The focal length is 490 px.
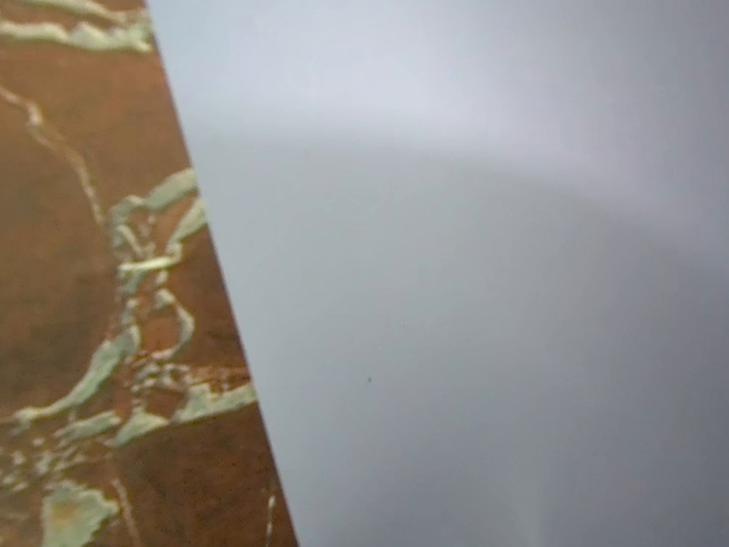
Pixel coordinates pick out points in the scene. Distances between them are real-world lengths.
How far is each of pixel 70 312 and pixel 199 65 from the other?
0.042 meters

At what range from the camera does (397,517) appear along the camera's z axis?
3.63 inches

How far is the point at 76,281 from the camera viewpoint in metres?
0.083

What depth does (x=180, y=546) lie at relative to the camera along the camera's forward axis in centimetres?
8.8

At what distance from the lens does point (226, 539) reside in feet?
0.293

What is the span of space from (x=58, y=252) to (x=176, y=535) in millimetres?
49

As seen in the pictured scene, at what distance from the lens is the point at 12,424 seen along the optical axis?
82mm

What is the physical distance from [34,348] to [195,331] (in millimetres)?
23

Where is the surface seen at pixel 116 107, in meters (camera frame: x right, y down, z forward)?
(-0.038, -0.023, 0.084)

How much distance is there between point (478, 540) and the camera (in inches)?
3.70

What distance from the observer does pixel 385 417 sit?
0.091 metres

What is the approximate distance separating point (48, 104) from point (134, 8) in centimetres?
1.9

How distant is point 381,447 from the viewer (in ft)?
0.300

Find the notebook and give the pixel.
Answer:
(666, 275)

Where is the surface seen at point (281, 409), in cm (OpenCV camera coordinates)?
(-1.5, 2.3, 9.0)
